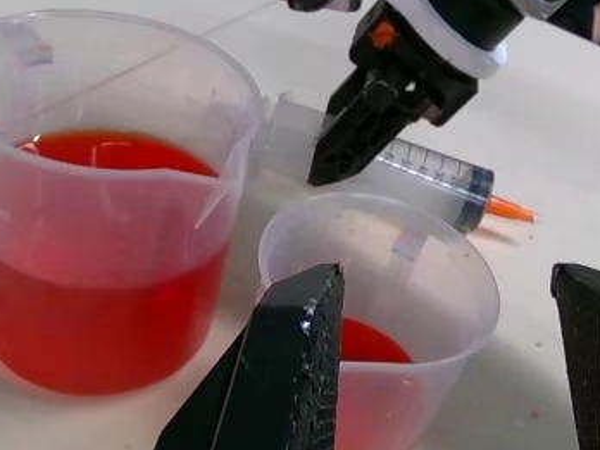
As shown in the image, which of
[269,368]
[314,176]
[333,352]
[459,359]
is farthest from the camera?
[314,176]

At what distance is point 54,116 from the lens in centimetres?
27.1

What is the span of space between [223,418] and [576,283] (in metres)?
0.050

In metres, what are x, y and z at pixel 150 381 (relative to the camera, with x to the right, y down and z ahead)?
(-0.056, 0.060, 0.266)

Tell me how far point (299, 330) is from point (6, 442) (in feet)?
0.668

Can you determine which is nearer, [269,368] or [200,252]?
[269,368]

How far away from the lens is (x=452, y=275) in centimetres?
23.8

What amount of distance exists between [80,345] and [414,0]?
0.186 metres

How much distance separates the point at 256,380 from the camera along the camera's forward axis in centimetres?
6.9

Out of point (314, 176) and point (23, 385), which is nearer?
point (23, 385)

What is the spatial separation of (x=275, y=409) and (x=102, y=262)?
0.162 m

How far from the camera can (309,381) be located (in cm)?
7.2

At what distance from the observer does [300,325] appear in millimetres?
76

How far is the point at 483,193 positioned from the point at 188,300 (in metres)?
0.173

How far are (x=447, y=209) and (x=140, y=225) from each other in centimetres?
18.1

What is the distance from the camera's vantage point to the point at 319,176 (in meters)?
0.348

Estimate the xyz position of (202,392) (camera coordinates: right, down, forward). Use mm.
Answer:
(-10, 17, 71)

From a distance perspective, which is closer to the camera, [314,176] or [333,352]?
[333,352]

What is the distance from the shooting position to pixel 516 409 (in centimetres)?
28.7

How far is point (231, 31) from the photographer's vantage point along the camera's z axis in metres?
0.497

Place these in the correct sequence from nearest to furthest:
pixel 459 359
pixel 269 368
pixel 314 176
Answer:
1. pixel 269 368
2. pixel 459 359
3. pixel 314 176

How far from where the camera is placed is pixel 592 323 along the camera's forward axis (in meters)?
0.083

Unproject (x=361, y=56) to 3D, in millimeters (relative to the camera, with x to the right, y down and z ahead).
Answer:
(28, -76, 307)
